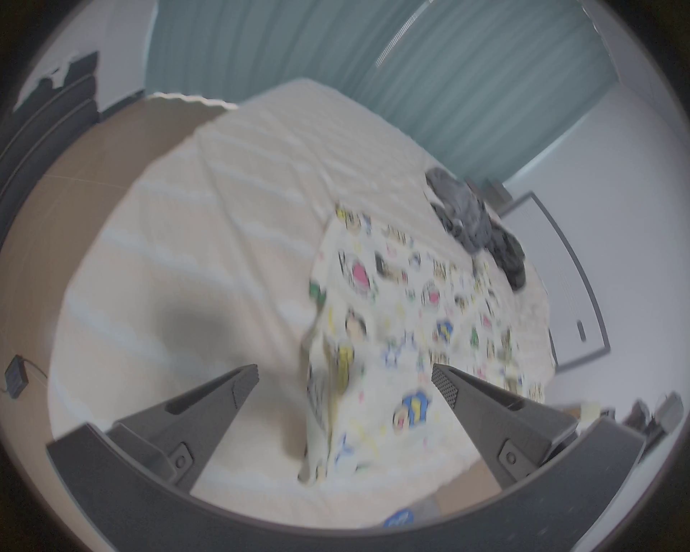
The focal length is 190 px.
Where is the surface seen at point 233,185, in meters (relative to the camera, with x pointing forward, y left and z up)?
(0.195, 0.137, 0.111)

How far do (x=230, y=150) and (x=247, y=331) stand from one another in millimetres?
264

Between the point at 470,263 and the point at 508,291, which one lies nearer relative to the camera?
the point at 470,263

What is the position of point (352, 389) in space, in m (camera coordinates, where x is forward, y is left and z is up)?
(0.143, -0.007, -0.096)

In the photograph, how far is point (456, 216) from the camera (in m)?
0.472

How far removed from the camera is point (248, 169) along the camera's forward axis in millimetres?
218

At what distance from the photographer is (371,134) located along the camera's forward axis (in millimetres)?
568

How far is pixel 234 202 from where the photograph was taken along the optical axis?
0.609 feet

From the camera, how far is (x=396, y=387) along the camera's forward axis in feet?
0.537

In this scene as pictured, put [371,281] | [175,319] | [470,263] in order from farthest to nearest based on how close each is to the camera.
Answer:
[470,263] > [371,281] > [175,319]

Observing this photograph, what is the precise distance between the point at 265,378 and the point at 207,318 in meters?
0.066

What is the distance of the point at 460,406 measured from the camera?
0.208ft

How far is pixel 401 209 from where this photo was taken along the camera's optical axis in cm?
38.0

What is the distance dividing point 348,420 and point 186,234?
21.9 cm

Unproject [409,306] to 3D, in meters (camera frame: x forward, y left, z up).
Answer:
(0.242, -0.088, -0.041)

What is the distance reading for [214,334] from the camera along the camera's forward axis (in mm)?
124

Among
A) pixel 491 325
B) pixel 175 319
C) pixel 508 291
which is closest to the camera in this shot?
pixel 175 319

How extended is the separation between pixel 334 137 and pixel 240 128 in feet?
0.762

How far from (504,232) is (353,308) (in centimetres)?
82.7

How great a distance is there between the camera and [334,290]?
0.194m

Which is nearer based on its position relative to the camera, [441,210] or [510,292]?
[441,210]

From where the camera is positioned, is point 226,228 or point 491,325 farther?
point 491,325

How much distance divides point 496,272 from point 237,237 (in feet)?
2.692
